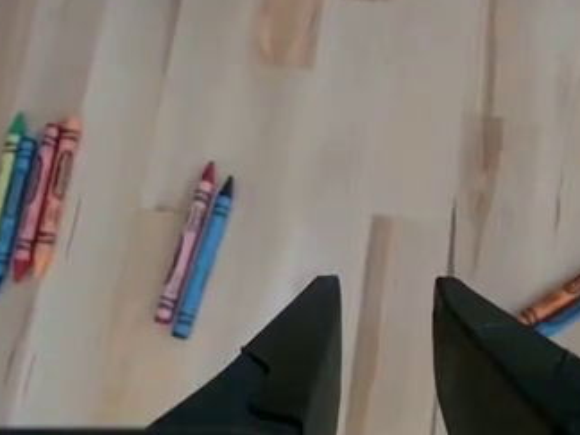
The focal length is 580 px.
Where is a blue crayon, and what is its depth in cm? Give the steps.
Pixel: (215, 226)
Opposite edges: (178, 337), (231, 177)
Apparent size = sqrt((231 - 178)**2 + (337 - 177)**2) = 169 px
Physical size ~ 9.0 cm
Depth = focal length * physical size / apparent size = 580 * 9.0 / 169 = 30.9 cm
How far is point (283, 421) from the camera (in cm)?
5.9
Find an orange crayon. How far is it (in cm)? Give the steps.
Pixel: (72, 126)
Opposite edges: (37, 276), (73, 119)
Apparent size = sqrt((73 - 37)**2 + (276 - 119)**2) = 161 px
Physical size ~ 9.2 cm
Depth = focal length * physical size / apparent size = 580 * 9.2 / 161 = 33.1 cm
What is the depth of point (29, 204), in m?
0.325
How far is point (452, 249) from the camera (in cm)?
31.4
